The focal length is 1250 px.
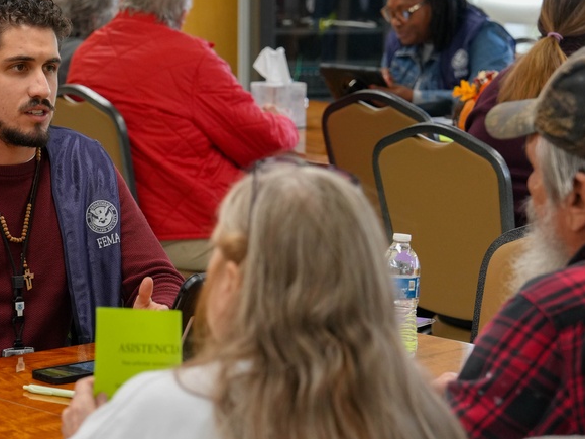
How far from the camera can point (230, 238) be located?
118 centimetres

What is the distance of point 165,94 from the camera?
13.4 ft

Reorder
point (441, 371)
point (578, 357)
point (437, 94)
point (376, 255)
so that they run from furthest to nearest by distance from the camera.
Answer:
1. point (437, 94)
2. point (441, 371)
3. point (578, 357)
4. point (376, 255)

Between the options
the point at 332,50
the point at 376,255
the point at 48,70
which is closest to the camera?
the point at 376,255

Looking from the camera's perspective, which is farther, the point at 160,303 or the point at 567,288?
the point at 160,303

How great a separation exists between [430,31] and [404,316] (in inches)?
125

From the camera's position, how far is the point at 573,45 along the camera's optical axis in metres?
3.54

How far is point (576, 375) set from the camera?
1375mm

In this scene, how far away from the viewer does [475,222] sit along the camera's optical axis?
10.8 ft

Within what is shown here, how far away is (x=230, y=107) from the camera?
409cm

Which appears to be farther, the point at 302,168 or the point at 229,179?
the point at 229,179

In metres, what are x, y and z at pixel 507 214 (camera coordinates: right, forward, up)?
(0.55, 3.19, 0.01)

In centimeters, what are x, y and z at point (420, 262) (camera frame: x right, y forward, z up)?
(36, 353, -12)

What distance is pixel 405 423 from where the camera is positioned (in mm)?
1152

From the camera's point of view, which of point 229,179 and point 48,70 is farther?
point 229,179

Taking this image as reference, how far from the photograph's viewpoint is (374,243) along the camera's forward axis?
117 centimetres

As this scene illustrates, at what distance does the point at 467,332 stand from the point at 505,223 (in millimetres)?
450

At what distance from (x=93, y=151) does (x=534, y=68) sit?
116 centimetres

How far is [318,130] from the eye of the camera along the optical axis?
5105 mm

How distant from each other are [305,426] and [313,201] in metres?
0.20

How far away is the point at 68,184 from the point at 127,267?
21cm

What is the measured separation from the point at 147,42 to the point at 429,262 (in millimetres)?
1284

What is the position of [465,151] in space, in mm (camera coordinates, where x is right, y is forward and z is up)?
(448, 3246, 175)
